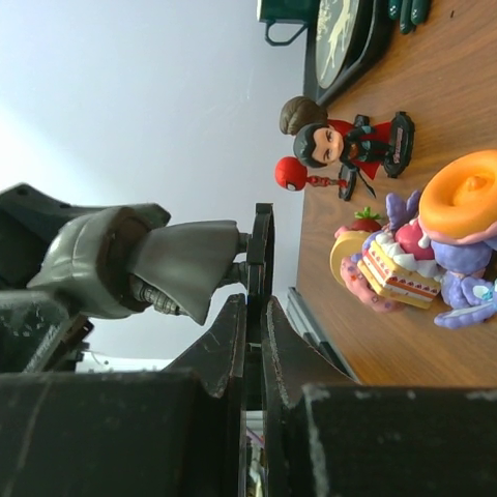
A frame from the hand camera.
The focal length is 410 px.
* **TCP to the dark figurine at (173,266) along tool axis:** 2.4 cm
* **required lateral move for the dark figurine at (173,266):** Left
